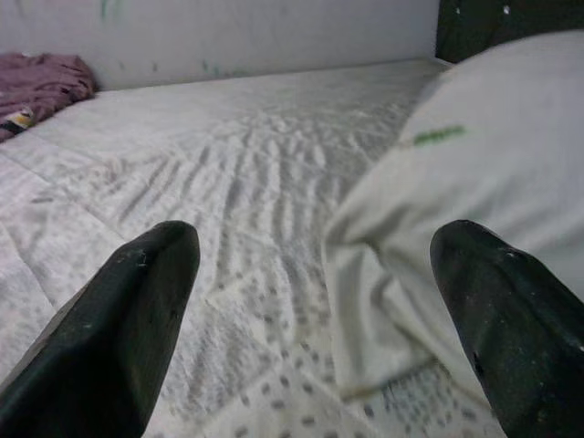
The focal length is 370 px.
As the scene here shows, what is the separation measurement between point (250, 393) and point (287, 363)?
0.03 meters

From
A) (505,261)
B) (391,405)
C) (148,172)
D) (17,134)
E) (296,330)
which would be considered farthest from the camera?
(17,134)

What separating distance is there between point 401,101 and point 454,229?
0.84 meters

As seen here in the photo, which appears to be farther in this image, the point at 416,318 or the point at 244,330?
the point at 244,330

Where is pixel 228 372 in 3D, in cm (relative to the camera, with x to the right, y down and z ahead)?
(-4.8, 11.1, 26.8)

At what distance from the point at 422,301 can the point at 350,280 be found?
0.05 meters

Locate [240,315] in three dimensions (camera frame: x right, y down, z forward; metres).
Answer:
(-0.046, 0.082, 0.316)

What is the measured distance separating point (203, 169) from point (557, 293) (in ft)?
1.93

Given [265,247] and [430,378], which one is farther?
[265,247]

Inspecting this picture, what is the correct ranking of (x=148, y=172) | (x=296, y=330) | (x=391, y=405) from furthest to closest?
(x=148, y=172) > (x=296, y=330) > (x=391, y=405)

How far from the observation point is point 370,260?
10.87 inches

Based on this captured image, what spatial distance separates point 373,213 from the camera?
10.63 inches

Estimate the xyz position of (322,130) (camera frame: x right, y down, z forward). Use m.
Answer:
(0.055, -0.173, 0.727)

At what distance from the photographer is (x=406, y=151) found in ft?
0.92

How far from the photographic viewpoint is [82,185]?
59.8cm

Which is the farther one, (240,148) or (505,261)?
(240,148)

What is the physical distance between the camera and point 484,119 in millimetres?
271

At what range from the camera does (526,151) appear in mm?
231

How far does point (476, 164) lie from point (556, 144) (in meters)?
0.04

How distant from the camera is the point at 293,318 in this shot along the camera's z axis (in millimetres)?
308

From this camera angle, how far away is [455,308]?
0.09m

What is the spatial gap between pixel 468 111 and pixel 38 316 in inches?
16.26

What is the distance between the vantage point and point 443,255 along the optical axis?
9.7cm
